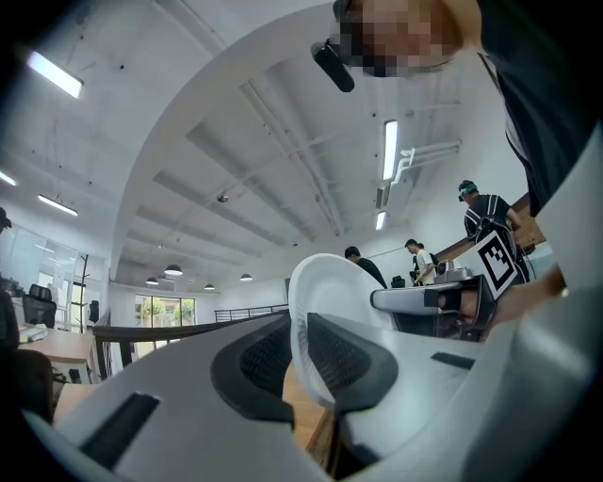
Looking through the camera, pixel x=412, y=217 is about 451 cm away.
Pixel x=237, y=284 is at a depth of 681 cm.
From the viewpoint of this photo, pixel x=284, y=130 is 183 cm away.
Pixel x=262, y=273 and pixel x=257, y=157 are 537 cm apart.
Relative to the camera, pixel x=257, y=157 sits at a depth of 242 cm.
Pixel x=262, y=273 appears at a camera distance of 669 cm.
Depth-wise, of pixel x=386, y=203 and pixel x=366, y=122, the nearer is pixel x=366, y=122.
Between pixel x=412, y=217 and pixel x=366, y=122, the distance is 415 cm.
